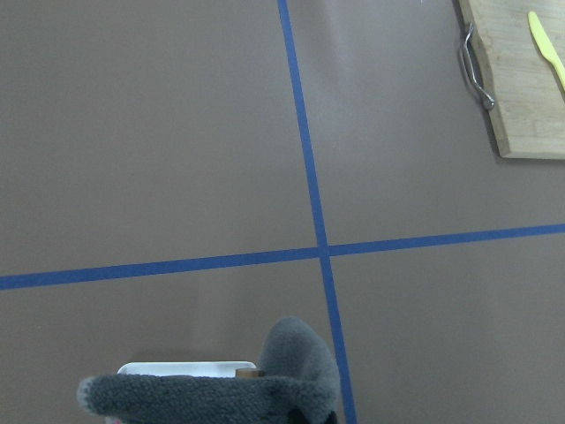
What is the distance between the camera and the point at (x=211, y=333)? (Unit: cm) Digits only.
33.6
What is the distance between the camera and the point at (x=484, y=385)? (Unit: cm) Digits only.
39.3
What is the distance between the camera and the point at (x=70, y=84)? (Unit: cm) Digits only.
36.0
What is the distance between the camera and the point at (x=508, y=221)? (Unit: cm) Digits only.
45.6
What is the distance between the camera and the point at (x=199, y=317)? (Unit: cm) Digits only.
33.7
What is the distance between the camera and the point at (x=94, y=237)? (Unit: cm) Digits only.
33.1
